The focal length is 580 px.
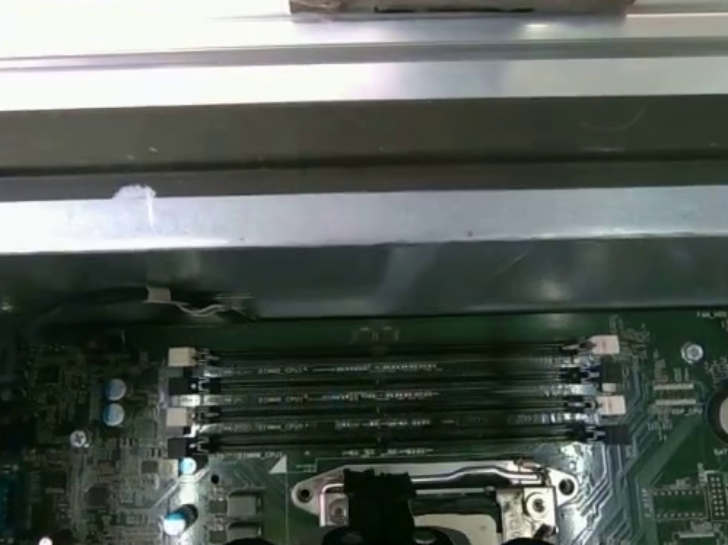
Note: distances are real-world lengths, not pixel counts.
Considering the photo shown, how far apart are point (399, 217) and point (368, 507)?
0.277ft

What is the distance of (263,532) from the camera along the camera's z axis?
20.6cm

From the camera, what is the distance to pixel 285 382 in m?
0.215

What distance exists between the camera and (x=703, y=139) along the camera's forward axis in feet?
0.243

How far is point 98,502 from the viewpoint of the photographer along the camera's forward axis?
206mm

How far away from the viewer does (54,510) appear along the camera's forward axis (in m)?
0.205

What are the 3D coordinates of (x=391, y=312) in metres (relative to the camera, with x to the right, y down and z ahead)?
(0.010, 0.015, 0.220)

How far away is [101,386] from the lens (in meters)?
0.213

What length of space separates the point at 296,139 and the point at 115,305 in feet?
0.445

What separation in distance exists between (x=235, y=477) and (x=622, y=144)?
18.2 centimetres

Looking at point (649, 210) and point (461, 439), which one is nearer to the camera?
point (649, 210)

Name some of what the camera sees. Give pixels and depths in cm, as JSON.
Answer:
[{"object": "socket", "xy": [520, 494], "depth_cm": 20.5}]

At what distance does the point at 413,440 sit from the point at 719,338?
0.125 m

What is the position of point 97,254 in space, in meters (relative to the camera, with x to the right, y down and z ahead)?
(-0.034, -0.002, 0.073)

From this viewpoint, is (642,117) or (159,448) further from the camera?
(159,448)

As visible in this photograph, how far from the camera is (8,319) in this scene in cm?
17.2

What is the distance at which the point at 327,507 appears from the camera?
20.4 centimetres

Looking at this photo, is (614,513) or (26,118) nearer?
(26,118)
